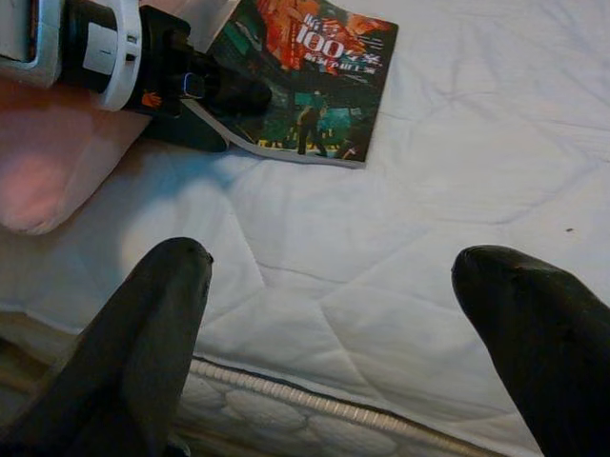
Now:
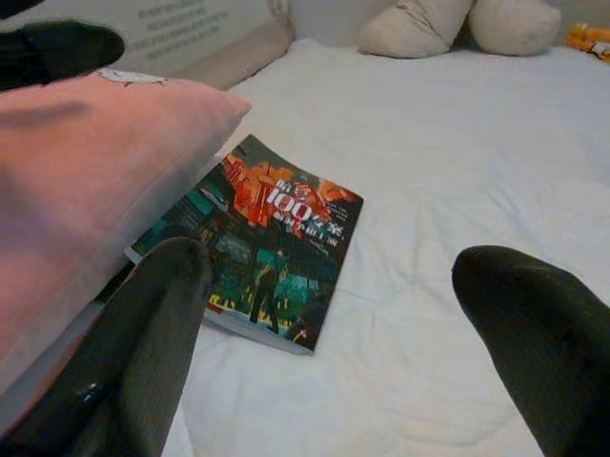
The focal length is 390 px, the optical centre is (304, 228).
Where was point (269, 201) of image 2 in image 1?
[298, 41]
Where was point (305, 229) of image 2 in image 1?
[339, 66]
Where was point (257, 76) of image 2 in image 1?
out of view
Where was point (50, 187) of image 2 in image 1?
hidden
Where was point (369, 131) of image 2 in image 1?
out of view
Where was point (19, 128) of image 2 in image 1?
out of view
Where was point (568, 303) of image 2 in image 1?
on the gripper
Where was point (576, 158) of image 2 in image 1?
out of view
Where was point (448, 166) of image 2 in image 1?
out of view
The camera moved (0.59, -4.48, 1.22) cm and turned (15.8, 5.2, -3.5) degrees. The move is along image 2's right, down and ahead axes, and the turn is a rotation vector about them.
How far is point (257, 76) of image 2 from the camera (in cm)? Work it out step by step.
Match in image 1: out of view, so can't triangulate
Estimated depth ≈ 89.7 cm
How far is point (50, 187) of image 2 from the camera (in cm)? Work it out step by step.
Match in image 1: hidden, so can't triangulate
Estimated depth ≈ 26.3 cm
